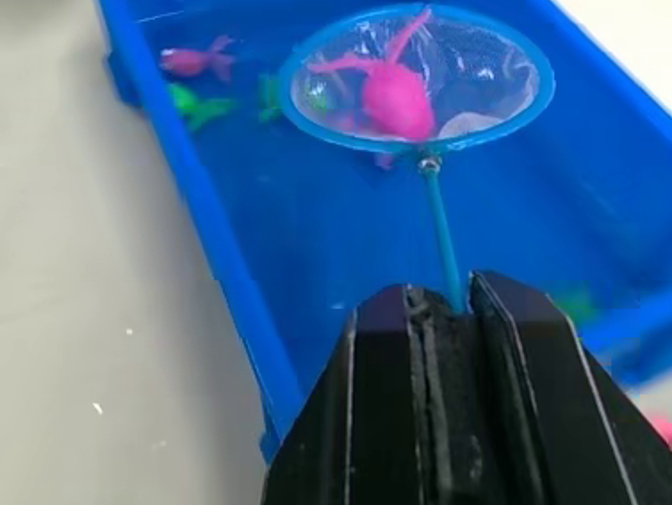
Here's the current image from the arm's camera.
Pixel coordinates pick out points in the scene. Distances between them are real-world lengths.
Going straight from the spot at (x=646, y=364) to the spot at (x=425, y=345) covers 22.1 cm.
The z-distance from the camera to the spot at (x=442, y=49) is 20.7 cm.
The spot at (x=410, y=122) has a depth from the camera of 18.8 cm.
